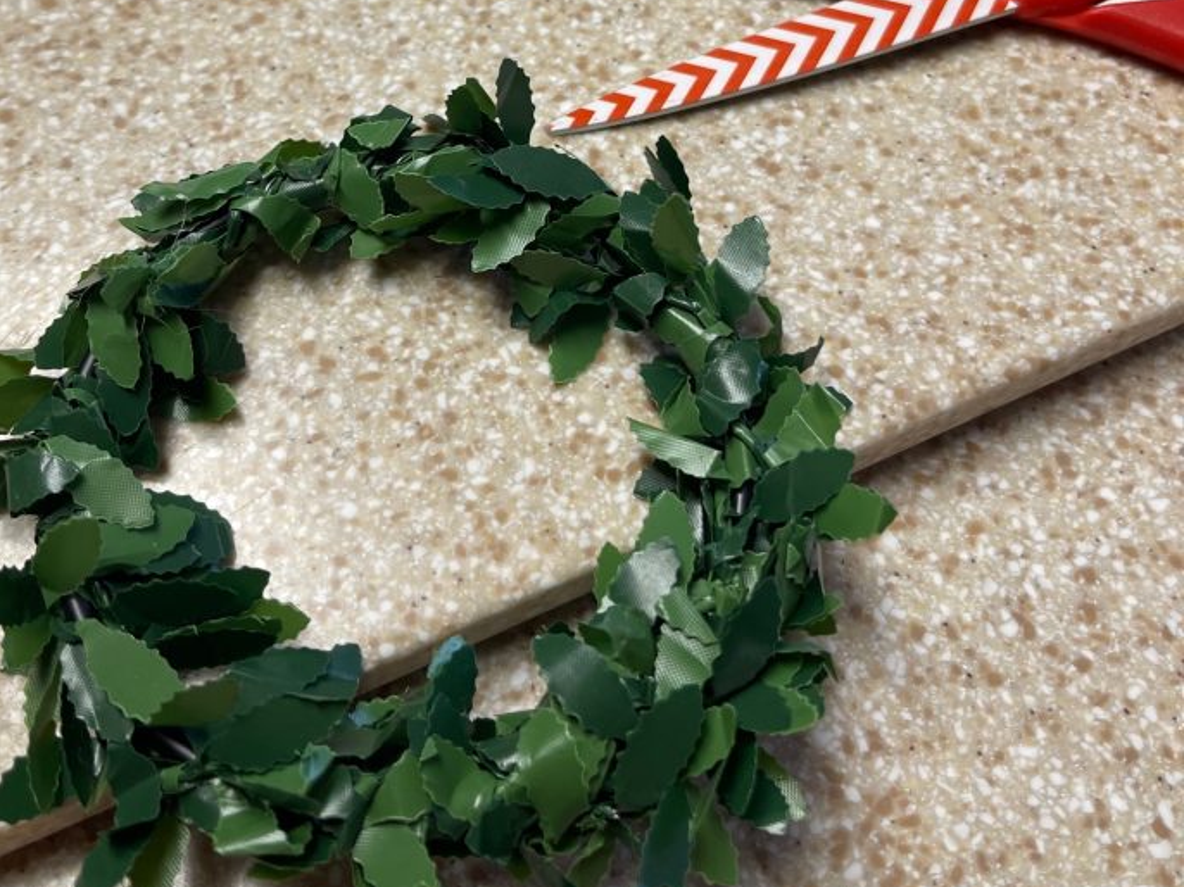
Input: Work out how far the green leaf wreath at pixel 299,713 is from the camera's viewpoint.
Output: 27.8 centimetres.
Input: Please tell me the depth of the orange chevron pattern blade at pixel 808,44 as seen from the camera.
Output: About 36.4 centimetres.
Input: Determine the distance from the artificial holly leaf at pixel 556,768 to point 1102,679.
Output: approx 10.1 centimetres
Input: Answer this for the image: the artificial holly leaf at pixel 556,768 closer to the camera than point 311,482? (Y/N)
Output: Y
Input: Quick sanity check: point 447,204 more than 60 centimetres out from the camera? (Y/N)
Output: N
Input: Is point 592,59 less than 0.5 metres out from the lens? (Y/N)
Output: Y
